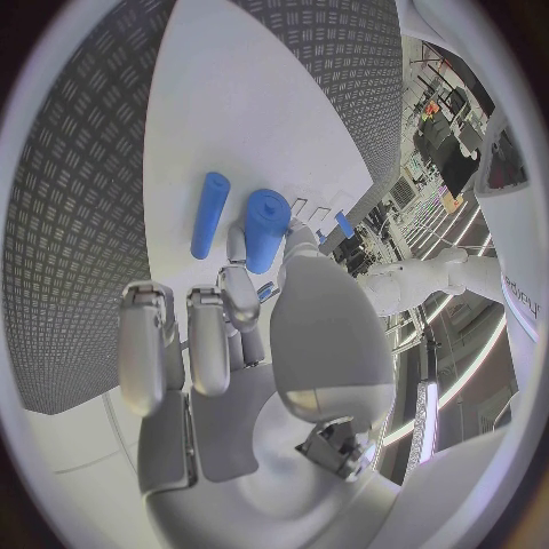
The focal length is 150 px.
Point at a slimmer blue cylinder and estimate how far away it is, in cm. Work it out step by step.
Location: (211, 215)
Endpoints: (196, 258), (219, 174)
Size in pixels = √((219 - 196)² + (258 - 174)²) = 87 px
Physical size ≈ 5.3 cm
Distance from the camera = focal length · physical size / size in pixels = 150 · 5.3 / 87 = 9.1 cm
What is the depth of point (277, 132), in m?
0.083
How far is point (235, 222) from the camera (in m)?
0.127
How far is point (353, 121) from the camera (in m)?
0.107
